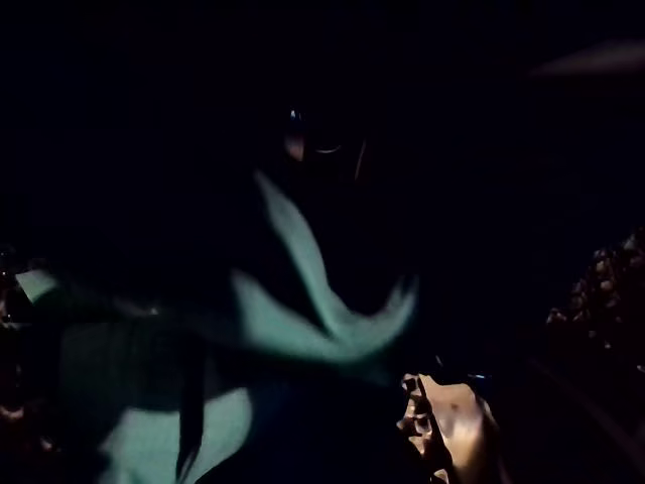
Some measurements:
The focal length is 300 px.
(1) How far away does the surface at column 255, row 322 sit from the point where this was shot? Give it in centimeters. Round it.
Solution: Estimated at 8 centimeters.
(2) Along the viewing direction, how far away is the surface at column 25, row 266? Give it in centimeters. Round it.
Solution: I'd say 6 centimeters.
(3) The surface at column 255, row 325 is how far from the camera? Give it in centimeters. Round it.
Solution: About 8 centimeters from the camera.
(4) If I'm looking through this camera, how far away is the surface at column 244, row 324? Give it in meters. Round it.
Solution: Somewhere near 0.07 meters.
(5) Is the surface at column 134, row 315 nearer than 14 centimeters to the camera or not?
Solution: Yes
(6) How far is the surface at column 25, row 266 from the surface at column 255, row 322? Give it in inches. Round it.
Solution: I get 2 inches.
